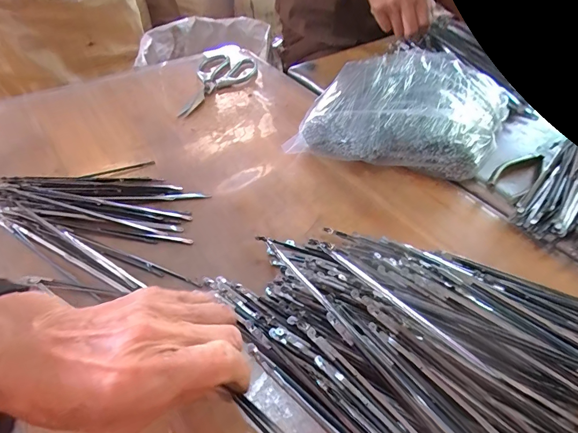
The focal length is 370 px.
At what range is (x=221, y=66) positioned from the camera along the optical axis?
63.5 centimetres

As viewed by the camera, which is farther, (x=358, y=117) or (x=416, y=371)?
(x=358, y=117)

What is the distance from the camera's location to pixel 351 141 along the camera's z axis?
435 mm

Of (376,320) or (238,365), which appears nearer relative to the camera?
(238,365)

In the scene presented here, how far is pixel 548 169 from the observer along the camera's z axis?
437mm

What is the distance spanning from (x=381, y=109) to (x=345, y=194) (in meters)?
0.122

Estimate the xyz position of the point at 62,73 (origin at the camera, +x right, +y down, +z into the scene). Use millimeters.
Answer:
(-499, -315, 812)

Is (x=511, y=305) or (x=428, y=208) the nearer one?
(x=511, y=305)

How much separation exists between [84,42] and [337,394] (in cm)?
87.2

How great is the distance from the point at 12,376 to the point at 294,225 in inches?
10.31

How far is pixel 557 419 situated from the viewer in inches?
10.01

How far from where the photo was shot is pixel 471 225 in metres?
0.412

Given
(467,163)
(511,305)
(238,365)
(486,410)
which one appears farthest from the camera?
(467,163)

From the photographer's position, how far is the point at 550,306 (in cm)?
31.4

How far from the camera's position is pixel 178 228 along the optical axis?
37.8 centimetres

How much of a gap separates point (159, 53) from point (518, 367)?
84.8 cm

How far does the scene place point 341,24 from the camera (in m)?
0.808

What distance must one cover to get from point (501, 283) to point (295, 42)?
0.720m

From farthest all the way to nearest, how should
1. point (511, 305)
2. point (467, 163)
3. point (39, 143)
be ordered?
1. point (39, 143)
2. point (467, 163)
3. point (511, 305)

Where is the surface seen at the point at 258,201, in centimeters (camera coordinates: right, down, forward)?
(-3.4, -1.6, 40.8)

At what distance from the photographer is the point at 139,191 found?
15.99 inches

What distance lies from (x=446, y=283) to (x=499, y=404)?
0.298 ft

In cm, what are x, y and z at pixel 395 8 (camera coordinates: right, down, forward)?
(16.6, -32.5, 57.6)
